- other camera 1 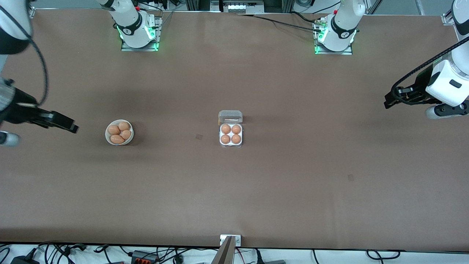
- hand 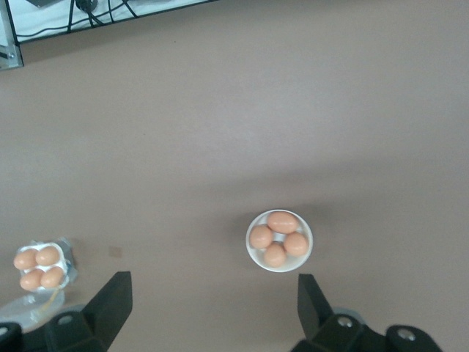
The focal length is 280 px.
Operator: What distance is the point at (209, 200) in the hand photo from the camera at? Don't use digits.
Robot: fifty-eight centimetres
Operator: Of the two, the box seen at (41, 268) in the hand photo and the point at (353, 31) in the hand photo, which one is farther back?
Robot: the box seen at (41, 268) in the hand photo
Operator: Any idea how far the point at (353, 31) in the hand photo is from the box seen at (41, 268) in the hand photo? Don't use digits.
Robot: seventy-eight centimetres
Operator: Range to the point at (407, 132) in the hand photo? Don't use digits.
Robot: fifty-two centimetres
